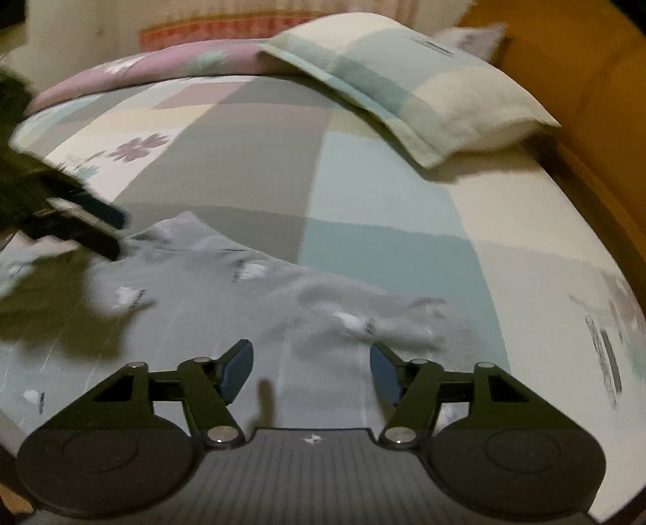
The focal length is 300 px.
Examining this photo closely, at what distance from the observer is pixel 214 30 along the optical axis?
1723 millimetres

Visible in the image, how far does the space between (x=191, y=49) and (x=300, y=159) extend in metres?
0.792

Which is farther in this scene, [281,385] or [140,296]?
[140,296]

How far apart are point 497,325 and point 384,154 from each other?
0.967ft

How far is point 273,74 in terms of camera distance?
73.7cm

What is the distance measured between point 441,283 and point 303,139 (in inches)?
11.79

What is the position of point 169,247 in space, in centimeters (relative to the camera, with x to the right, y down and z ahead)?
(-12.7, -2.6, 23.7)

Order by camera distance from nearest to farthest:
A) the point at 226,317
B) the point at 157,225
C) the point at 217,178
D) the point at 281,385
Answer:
the point at 281,385, the point at 226,317, the point at 157,225, the point at 217,178

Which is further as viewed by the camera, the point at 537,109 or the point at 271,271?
the point at 537,109

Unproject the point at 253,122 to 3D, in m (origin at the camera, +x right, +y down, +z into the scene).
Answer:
(-0.108, -0.268, 0.459)

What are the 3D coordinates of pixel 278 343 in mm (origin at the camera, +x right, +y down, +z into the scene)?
(-25, 43, 192)

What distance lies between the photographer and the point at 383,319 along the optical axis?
19.2cm

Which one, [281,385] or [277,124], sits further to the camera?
[277,124]

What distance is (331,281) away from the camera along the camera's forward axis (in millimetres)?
221

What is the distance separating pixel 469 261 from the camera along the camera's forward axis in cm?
26.5

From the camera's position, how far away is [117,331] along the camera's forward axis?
0.610ft

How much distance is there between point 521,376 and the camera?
0.182 metres

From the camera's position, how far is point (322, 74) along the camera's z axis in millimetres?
550

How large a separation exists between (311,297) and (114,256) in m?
0.142

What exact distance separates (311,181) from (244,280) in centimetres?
16.8

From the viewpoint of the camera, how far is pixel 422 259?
261 mm

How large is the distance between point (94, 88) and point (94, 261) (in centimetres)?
106.5

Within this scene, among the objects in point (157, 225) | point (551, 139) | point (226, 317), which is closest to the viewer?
point (226, 317)
